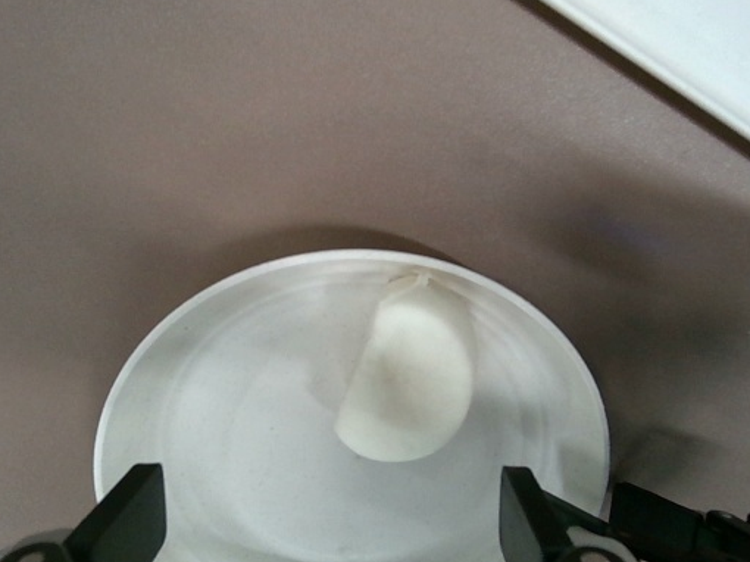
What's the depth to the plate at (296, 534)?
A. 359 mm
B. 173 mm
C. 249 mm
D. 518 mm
C. 249 mm
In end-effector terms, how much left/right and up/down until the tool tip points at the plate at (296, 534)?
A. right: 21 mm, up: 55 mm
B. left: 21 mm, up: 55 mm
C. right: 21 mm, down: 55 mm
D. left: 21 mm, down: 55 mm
D. left: 21 mm, down: 55 mm
